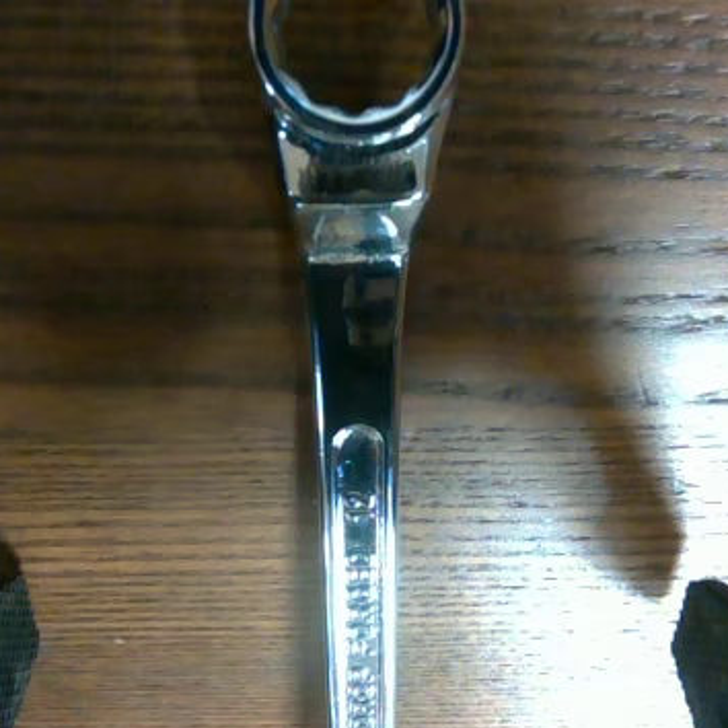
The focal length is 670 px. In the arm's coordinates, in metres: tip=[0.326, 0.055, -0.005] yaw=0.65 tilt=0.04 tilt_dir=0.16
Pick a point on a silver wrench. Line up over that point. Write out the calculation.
Silver wrench: at (356, 157)
Spot straight below the gripper: (352, 600)
Error right in the image ≈ 0.001 m
Error up in the image ≈ 0.064 m
Image right, in the arm's axes = (cos(yaw), sin(yaw)) = (cos(0.65), sin(0.65)) = (0.796, 0.605)
Image up, in the arm's axes = (-sin(yaw), cos(yaw)) = (-0.605, 0.796)
Move = error right · image right + error up · image up = 0.001 · (0.796, 0.605) + 0.064 · (-0.605, 0.796) = (-0.038, 0.052) m
Target = tip + move = (0.326, 0.055) + (-0.038, 0.052) = (0.288, 0.107) m
Distance to move = √((-0.038)² + 0.052²) = 0.064 m
Lined up before the move (within 0.02 m)? 0.064 ≥ 0.02, so no
